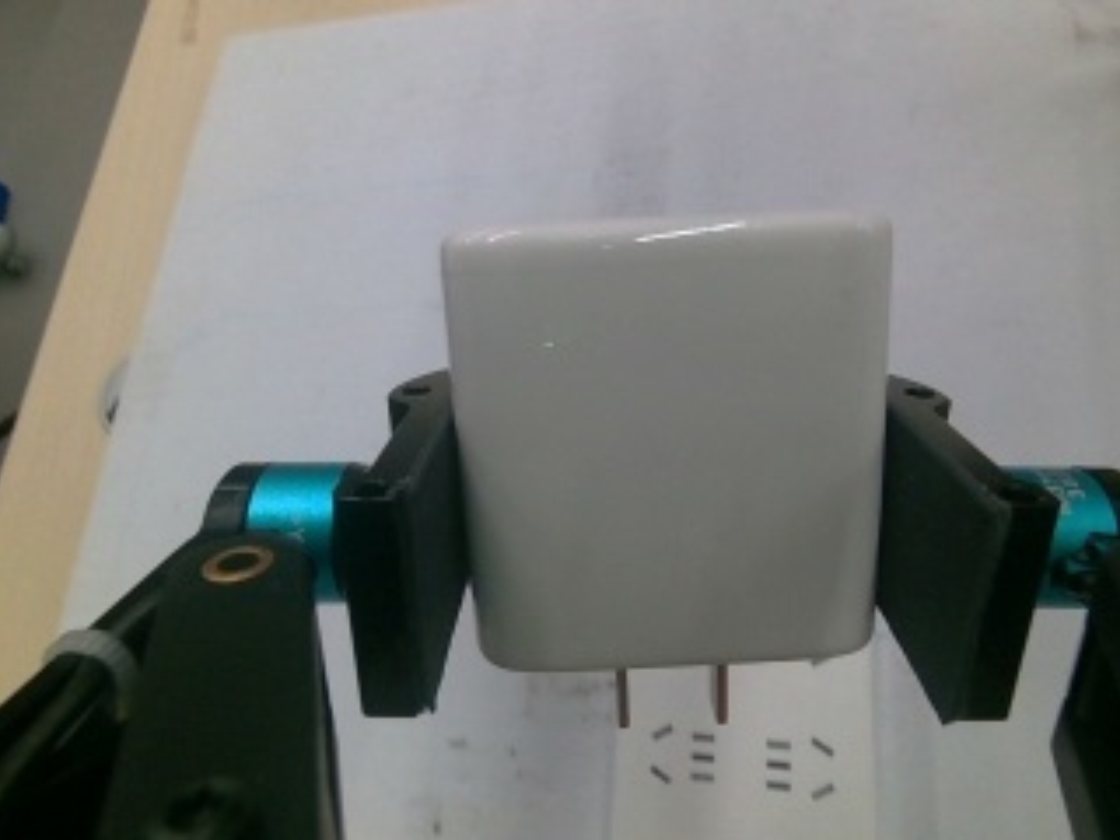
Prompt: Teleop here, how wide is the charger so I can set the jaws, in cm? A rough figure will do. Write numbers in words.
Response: Five centimetres.

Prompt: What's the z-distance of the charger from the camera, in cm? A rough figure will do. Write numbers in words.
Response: Nine centimetres.

